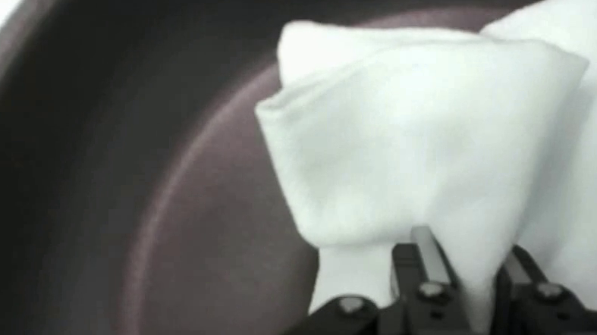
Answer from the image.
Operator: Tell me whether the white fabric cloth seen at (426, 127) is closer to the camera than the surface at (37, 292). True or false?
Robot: True
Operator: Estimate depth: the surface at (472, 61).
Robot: Roughly 0.144 m
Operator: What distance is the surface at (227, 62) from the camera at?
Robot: Roughly 0.196 m
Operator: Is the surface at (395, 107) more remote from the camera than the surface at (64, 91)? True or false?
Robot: False
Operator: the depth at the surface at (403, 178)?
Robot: Roughly 0.154 m
